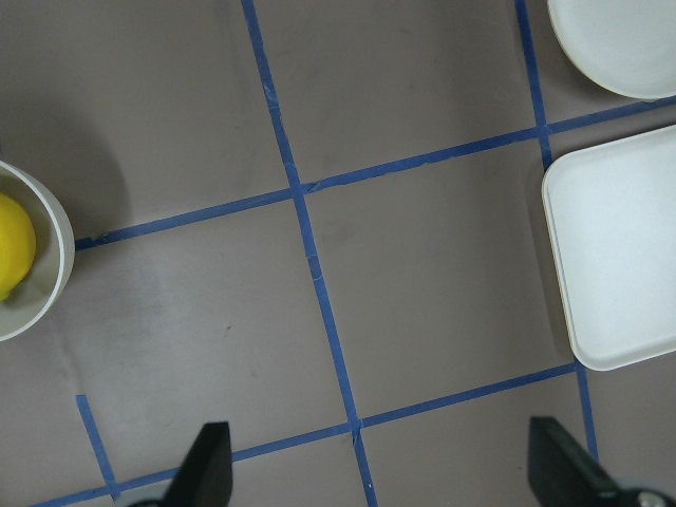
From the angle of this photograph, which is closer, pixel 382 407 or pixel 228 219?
pixel 228 219

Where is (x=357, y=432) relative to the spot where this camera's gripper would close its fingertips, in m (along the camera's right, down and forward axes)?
(0.006, 0.122, 0.334)

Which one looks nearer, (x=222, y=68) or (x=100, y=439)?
(x=222, y=68)

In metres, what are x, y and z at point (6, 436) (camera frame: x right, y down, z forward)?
(-0.320, 0.176, 0.468)

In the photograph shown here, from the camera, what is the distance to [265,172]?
44.7 centimetres

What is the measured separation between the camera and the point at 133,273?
1.482 feet

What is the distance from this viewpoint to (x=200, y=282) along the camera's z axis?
0.458 meters

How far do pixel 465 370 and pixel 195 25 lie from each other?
16.00 inches

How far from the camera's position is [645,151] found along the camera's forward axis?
0.469m

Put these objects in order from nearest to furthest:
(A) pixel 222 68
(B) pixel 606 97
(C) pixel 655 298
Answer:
(A) pixel 222 68 → (B) pixel 606 97 → (C) pixel 655 298

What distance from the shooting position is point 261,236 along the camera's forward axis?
45.6 centimetres

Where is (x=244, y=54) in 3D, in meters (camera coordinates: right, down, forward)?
(-0.084, -0.174, 0.430)

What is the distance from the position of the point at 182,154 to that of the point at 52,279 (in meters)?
0.164

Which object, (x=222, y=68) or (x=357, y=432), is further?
(x=357, y=432)

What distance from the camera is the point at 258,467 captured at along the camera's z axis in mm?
492

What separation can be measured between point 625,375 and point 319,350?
31.8cm

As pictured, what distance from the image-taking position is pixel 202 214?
17.65 inches

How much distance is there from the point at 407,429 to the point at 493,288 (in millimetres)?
166

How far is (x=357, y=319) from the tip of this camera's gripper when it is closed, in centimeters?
31.5

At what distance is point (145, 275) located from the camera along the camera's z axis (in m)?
0.453

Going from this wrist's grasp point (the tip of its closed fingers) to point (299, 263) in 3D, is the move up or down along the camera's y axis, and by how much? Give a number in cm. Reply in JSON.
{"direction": "up", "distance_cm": 4.8}

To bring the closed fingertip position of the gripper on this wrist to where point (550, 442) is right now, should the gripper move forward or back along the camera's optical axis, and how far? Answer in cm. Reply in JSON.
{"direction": "back", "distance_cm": 3.1}

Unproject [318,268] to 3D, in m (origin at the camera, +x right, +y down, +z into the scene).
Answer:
(-0.021, 0.014, 0.465)

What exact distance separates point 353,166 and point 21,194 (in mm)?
291

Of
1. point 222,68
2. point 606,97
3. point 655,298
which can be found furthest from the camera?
point 655,298

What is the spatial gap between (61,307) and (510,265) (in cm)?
42.5

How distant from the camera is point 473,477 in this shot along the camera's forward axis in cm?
51.2
